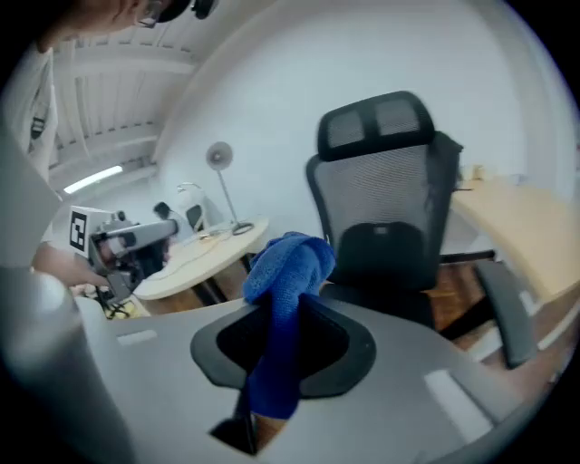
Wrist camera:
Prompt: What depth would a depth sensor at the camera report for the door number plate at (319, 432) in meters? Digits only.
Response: Door number plate not visible

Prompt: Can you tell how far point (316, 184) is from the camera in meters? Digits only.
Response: 0.447

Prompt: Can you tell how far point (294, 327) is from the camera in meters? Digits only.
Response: 0.088

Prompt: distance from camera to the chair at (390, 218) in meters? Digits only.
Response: 0.346

